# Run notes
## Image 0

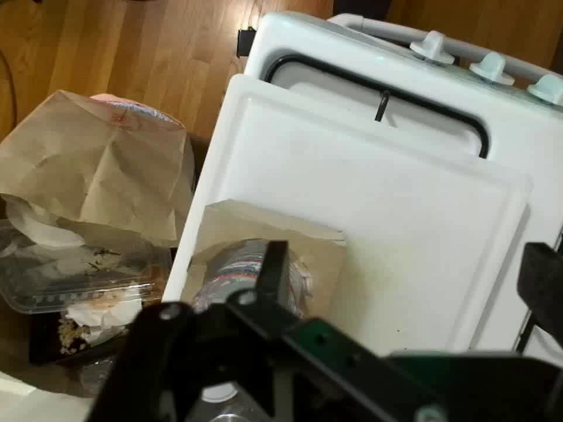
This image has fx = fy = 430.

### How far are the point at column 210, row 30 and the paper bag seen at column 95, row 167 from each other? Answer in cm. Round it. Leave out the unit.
80

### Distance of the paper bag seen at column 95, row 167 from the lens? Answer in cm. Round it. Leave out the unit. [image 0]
62

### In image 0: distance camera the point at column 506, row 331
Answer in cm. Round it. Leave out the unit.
42

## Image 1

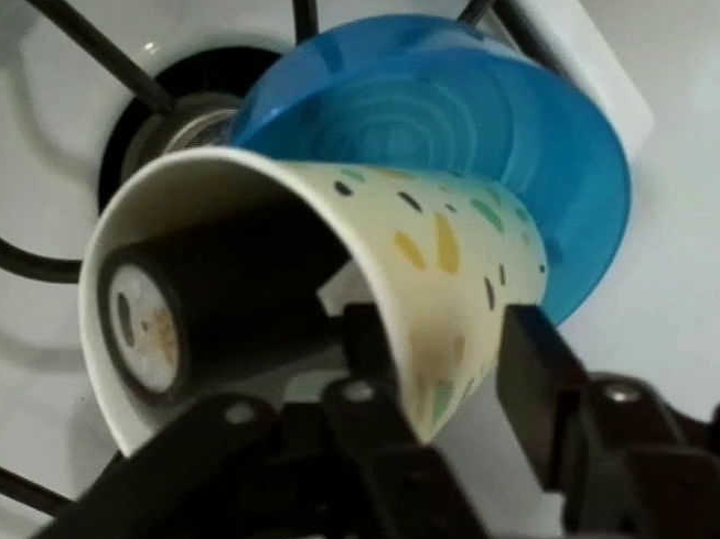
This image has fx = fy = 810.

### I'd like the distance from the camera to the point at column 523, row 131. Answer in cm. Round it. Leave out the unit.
22

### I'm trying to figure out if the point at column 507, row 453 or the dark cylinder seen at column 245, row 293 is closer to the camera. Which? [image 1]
dark cylinder seen at column 245, row 293

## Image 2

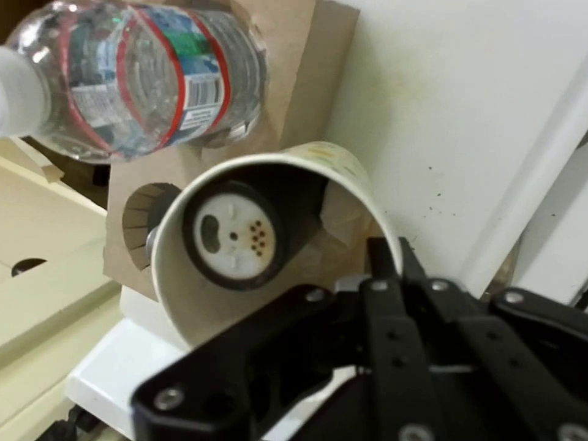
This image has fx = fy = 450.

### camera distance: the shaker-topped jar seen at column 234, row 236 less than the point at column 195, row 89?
Yes

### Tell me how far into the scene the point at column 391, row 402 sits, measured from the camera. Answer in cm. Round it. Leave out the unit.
8

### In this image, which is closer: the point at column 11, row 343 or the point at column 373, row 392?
point at column 373, row 392

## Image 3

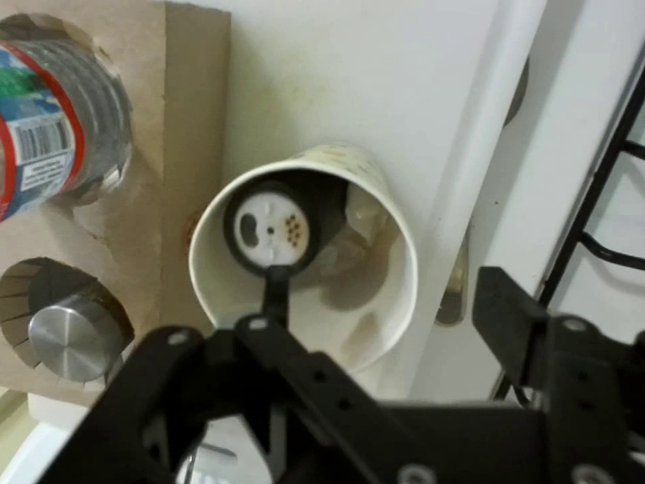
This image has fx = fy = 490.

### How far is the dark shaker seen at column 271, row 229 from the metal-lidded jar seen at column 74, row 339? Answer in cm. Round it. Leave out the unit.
13

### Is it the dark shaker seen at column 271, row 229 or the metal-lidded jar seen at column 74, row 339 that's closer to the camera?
dark shaker

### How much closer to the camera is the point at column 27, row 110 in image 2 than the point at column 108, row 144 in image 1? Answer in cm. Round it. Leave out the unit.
10

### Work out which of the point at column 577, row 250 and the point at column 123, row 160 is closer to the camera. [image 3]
point at column 123, row 160

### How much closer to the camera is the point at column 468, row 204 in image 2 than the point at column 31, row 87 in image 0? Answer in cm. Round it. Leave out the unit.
105

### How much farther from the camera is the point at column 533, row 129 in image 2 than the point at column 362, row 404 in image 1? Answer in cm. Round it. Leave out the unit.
14

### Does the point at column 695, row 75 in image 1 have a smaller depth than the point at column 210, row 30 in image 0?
Yes

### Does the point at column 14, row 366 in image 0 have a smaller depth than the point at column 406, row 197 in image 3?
No

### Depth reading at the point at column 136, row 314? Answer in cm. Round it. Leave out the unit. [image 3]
24

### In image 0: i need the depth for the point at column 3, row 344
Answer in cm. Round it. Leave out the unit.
59

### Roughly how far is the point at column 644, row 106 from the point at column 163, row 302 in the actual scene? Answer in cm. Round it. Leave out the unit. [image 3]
29

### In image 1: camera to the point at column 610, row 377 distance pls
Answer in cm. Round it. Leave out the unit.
14

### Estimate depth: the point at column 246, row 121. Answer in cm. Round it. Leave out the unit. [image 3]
28

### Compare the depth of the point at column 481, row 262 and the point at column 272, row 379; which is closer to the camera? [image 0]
point at column 272, row 379

